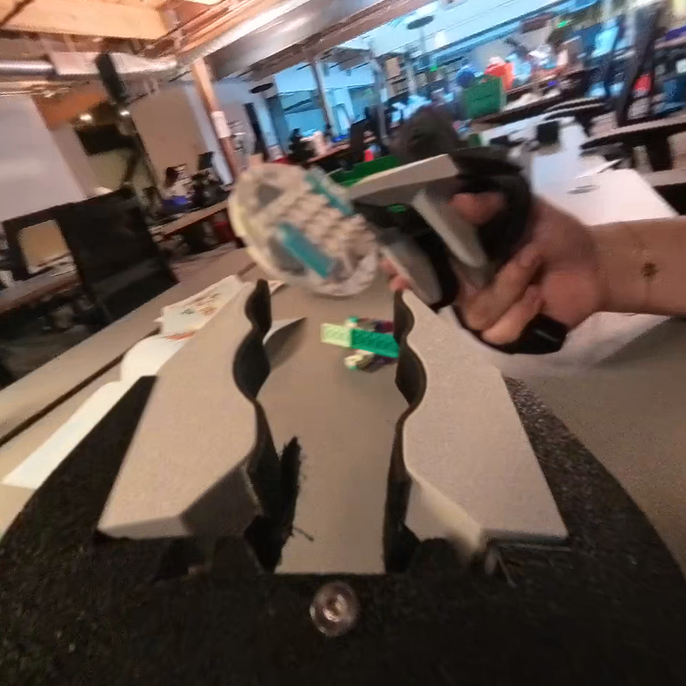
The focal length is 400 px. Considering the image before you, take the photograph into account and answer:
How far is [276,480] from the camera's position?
230 millimetres

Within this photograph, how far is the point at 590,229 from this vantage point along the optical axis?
0.817ft

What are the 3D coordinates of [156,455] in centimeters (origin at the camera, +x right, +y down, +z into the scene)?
(-3.5, 2.0, 7.3)

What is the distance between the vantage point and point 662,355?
239 millimetres

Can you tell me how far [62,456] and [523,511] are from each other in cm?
36.6

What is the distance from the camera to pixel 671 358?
0.24 meters

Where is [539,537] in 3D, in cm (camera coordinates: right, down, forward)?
(3.0, 3.0, 6.4)

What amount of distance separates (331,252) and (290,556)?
143 mm

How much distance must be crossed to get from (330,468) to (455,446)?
0.17 meters

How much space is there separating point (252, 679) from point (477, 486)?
0.04 metres

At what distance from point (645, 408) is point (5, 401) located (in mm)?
623

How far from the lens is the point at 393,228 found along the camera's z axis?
0.700ft

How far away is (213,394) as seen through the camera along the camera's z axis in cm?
8.7

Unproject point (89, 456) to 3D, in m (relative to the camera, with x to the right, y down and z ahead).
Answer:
(-0.047, 0.021, 0.072)

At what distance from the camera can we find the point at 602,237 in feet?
0.80

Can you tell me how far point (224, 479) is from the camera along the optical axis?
0.07 meters

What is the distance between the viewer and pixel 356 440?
0.25 meters
